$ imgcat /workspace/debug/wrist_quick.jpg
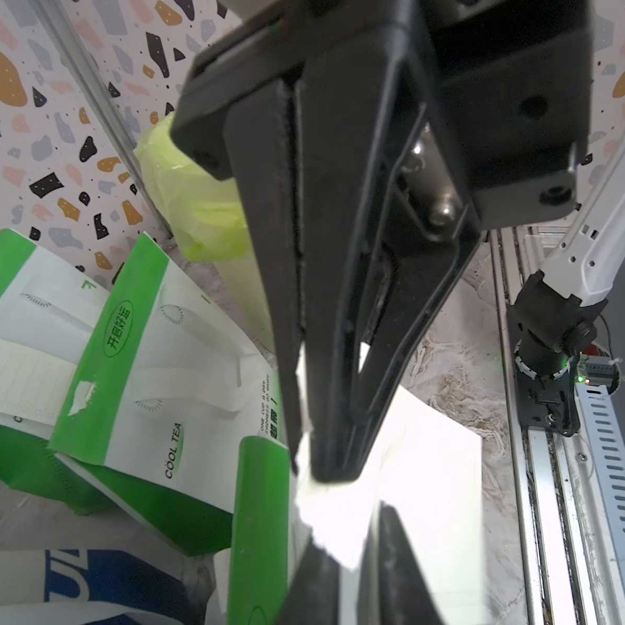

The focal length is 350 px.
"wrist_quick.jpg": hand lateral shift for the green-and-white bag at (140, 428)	Left: 16 centimetres.
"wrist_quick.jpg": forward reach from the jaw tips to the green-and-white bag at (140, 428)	13 centimetres.
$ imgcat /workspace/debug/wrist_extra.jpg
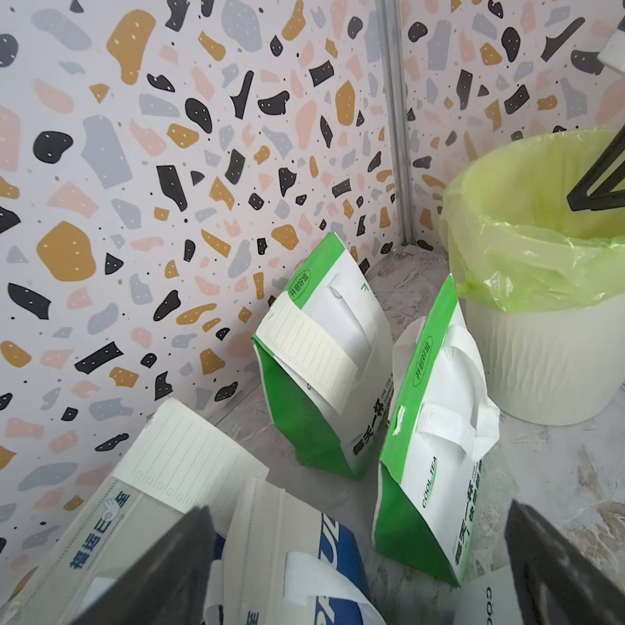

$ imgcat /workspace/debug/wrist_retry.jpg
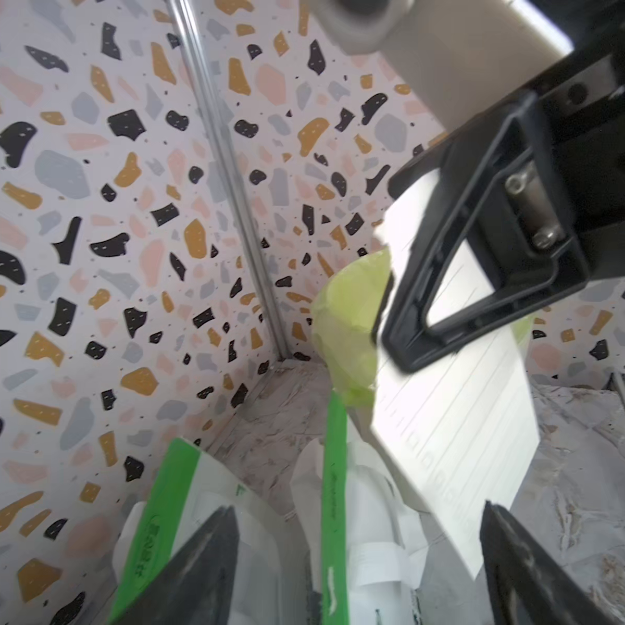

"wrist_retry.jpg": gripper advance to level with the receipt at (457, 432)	4 centimetres.
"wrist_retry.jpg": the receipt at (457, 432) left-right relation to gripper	Right.
